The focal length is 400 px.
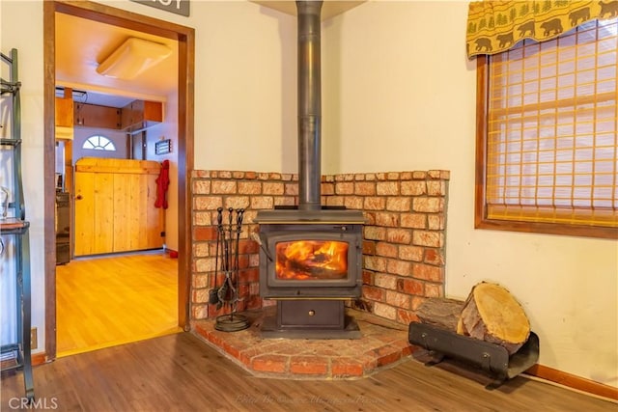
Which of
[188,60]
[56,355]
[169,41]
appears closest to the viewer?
[56,355]

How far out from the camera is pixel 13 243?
2.19 meters

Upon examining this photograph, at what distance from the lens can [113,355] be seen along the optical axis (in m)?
2.39

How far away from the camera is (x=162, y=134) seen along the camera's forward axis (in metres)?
6.45

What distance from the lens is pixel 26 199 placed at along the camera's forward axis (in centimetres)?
222

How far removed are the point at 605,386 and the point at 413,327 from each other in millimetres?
937

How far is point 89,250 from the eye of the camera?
5848 millimetres

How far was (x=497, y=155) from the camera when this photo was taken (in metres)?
2.35

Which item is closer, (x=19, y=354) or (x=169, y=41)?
(x=19, y=354)

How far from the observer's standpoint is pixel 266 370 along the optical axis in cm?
217

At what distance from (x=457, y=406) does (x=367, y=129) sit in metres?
1.98

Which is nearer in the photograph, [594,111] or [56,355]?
[594,111]

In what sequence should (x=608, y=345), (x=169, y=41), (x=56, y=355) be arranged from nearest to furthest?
(x=608, y=345) < (x=56, y=355) < (x=169, y=41)

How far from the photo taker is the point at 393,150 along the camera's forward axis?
290 cm

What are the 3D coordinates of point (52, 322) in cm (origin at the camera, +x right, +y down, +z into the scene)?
(-149, 68, 231)

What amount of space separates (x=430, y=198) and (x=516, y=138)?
612 mm

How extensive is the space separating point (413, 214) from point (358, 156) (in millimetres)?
724

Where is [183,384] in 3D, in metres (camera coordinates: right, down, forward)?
(-0.64, 0.92, 2.05)

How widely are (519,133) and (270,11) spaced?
213 centimetres

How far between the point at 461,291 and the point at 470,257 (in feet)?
0.77

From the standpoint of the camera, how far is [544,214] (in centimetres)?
217

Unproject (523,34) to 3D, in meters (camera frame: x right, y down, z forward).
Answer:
(1.16, -0.93, 2.15)

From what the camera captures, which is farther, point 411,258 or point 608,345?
point 411,258
